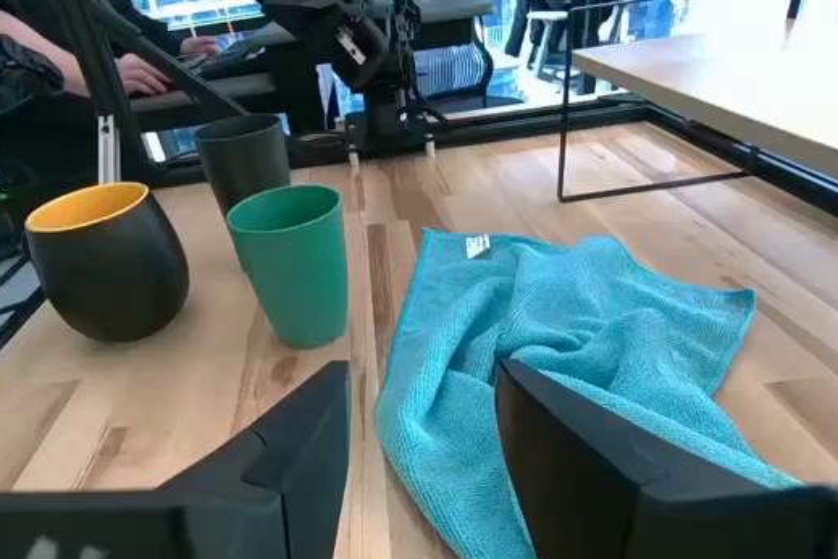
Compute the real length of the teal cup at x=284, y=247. ~118 mm
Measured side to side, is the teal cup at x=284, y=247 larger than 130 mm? no
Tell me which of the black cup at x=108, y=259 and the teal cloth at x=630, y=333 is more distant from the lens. the black cup
